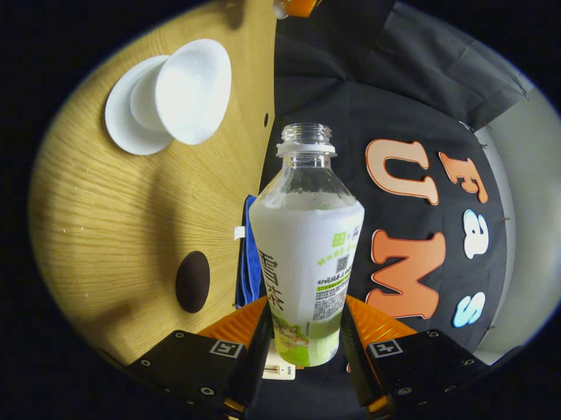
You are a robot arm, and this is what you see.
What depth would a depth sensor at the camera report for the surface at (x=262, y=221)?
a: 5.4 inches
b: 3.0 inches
b
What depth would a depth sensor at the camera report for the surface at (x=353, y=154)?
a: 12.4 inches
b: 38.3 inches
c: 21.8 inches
c
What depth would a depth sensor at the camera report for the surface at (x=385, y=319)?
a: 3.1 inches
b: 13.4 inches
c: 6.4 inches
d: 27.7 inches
a
